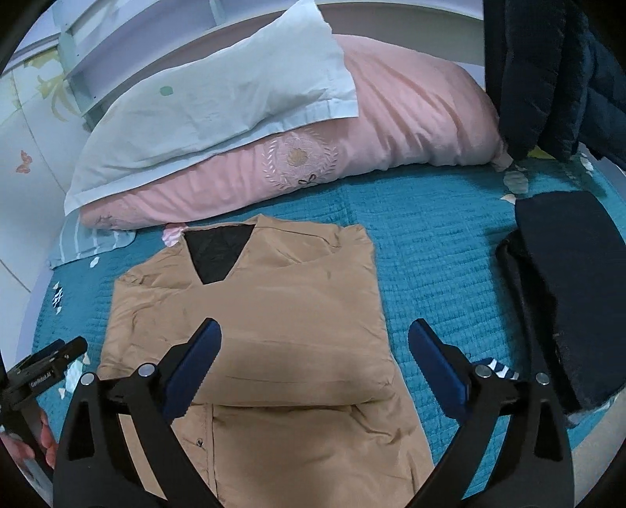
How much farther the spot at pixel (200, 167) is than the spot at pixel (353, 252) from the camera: 8.0 cm.
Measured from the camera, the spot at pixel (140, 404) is 4.7 cm away.
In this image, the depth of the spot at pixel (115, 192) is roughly 37.1 cm.
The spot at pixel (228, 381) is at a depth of 22.2 cm.
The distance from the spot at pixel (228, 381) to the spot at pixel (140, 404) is 20.1 cm.
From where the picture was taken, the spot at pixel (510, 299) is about 24.2 cm away.
